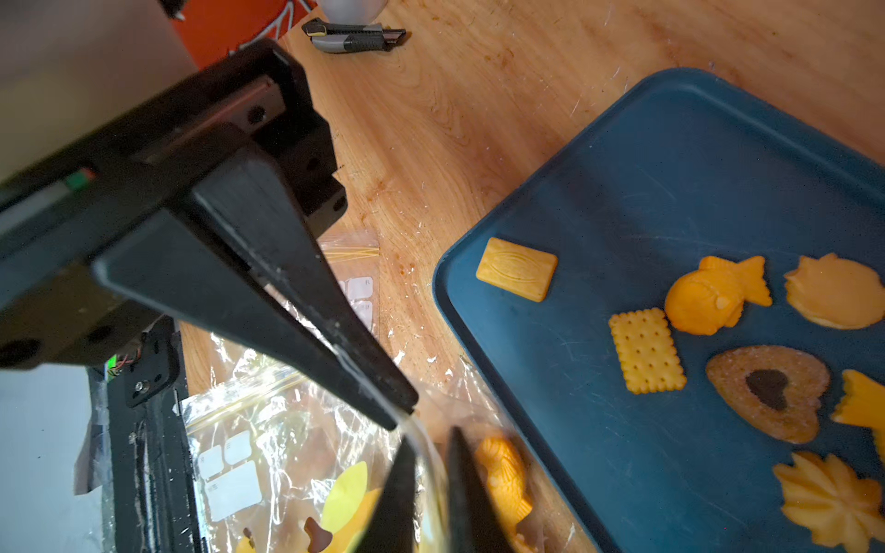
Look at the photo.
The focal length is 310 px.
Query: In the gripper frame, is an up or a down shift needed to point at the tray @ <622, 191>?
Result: You'd move up.
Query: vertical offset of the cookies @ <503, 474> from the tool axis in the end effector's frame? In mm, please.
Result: Shift 123 millimetres down.
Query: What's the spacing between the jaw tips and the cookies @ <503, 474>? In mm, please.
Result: 149 millimetres, roughly.
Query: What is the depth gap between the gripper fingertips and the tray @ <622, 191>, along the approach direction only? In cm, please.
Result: It's 18.1 centimetres.
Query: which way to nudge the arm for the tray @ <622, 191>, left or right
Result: Hmm, right.
